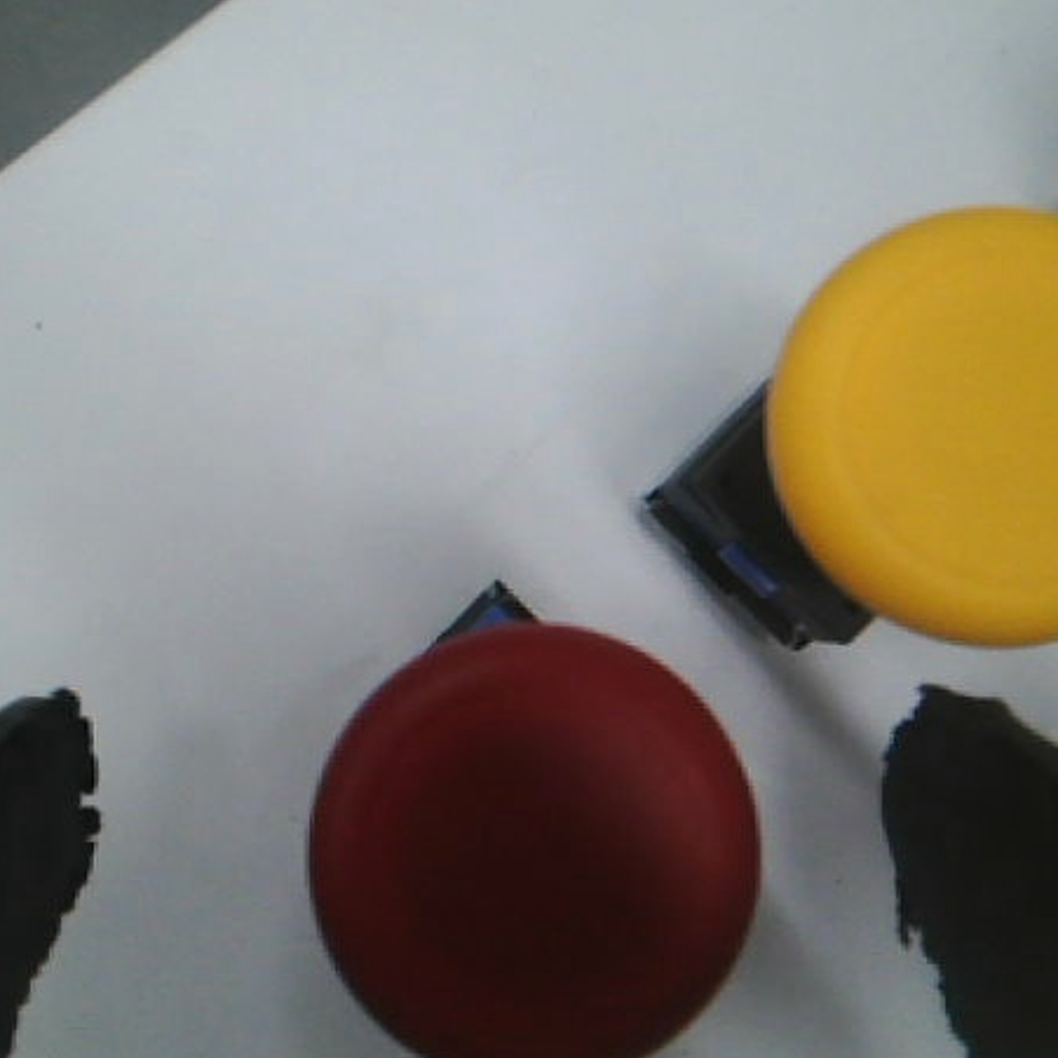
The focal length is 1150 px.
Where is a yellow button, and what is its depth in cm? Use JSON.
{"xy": [993, 407], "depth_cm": 9.8}
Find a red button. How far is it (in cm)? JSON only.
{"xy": [533, 859], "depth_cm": 9.6}
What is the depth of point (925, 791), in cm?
11.2
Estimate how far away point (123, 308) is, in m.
0.17
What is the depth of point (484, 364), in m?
0.17
